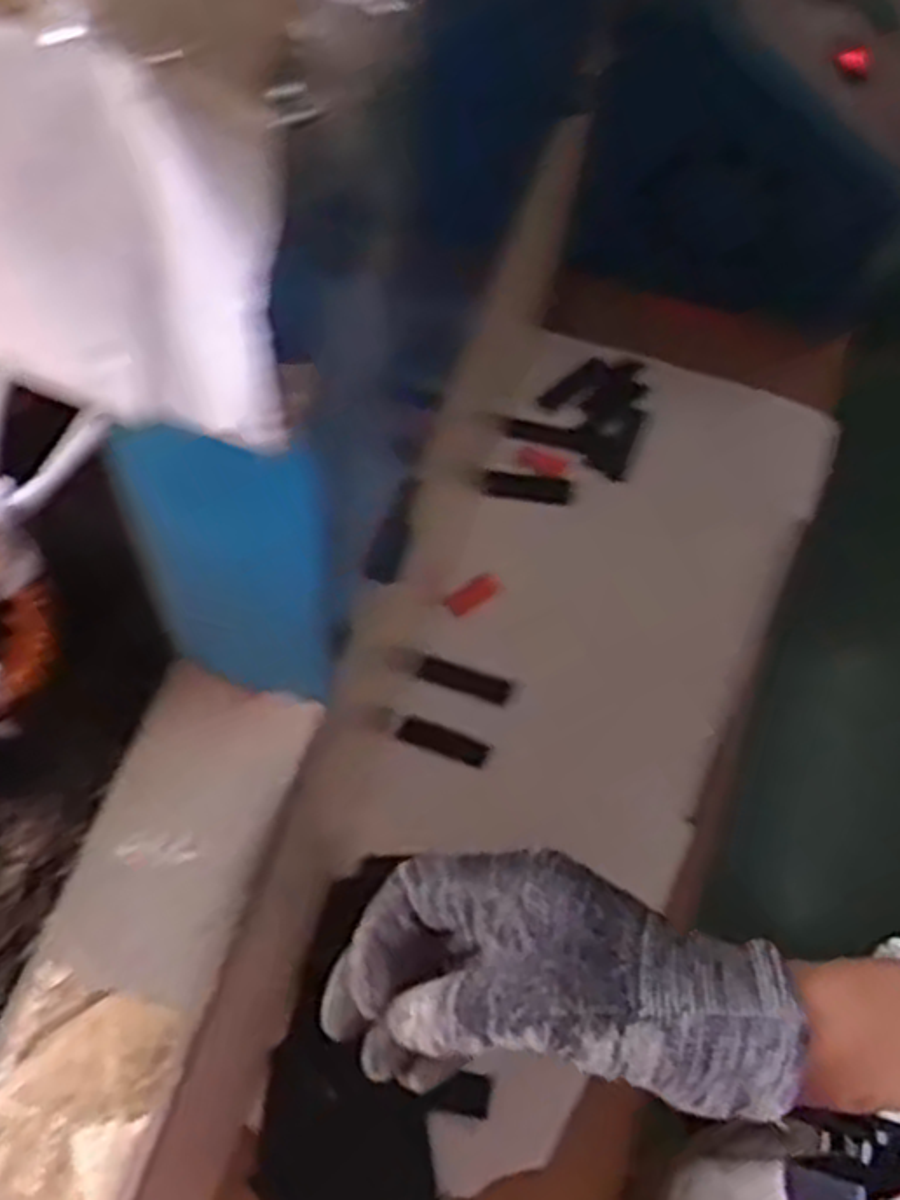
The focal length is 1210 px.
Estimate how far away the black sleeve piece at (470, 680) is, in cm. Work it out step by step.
Endpoints: (418, 665), (512, 696)
Real size ≈ 6.2 cm
Size in pixels = √((512 - 418)² + (696 - 665)²) = 99 px
Distance = focal length · real size / size in pixels = 1210 · 6.2 / 99 = 75.8 cm
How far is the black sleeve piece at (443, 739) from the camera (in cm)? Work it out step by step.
Endpoints: (398, 724), (488, 757)
Real size ≈ 5.9 cm
Size in pixels = √((488 - 398)² + (757 - 724)²) = 96 px
Distance = focal length · real size / size in pixels = 1210 · 5.9 / 96 = 74.4 cm
